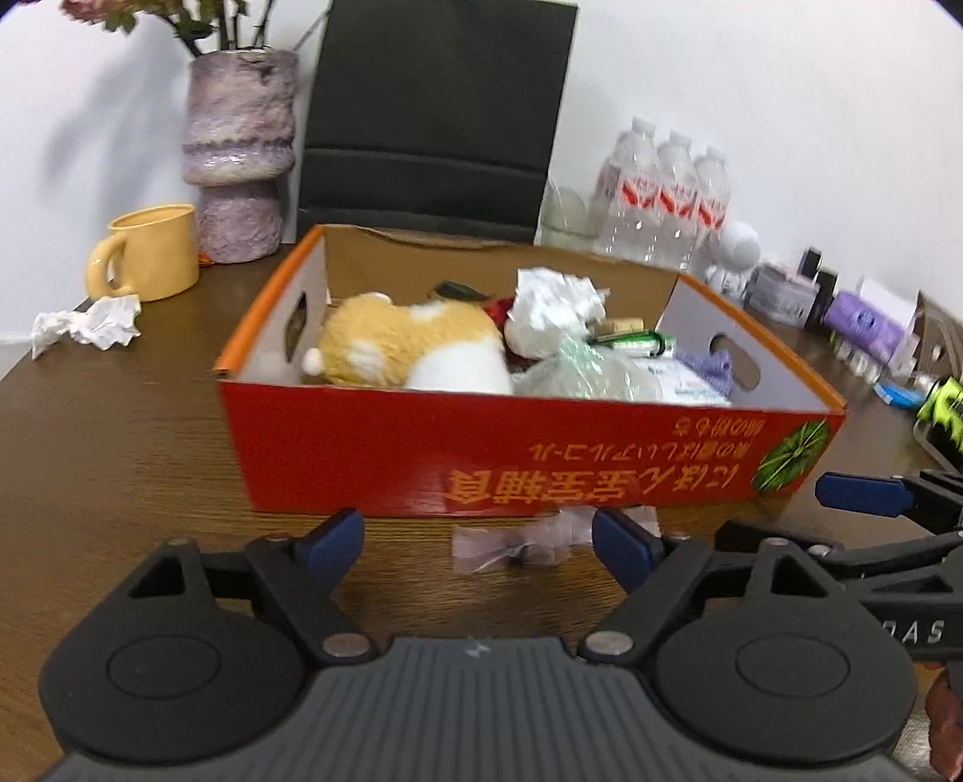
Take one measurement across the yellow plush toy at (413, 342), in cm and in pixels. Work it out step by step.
Real size ~ 10.2 cm
Edge pixels: (320, 335), (503, 349)
Size in the image = sqrt((503 - 320)**2 + (349 - 335)**2) = 184 px
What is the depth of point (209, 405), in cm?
23.4
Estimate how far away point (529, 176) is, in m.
0.424
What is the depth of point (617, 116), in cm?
49.4
